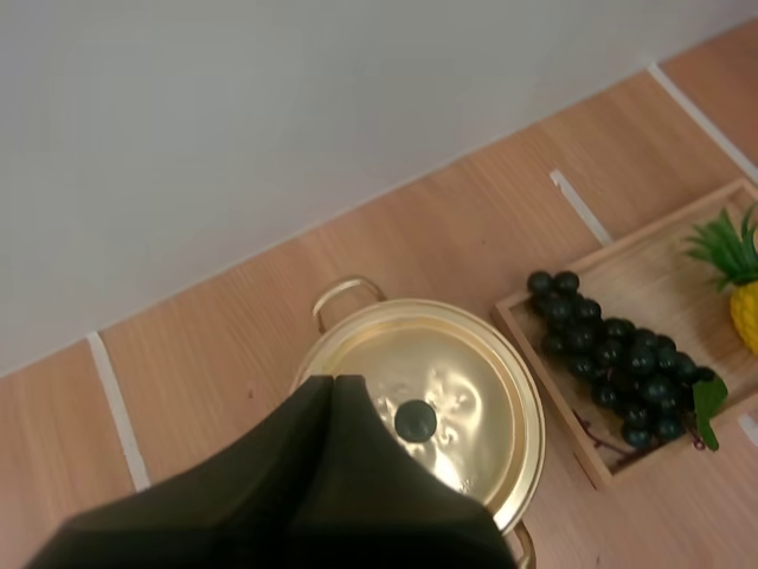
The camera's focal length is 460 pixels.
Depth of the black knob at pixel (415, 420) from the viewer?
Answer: ~298 millimetres.
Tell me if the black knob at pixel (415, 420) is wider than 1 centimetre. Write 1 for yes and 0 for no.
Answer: 1
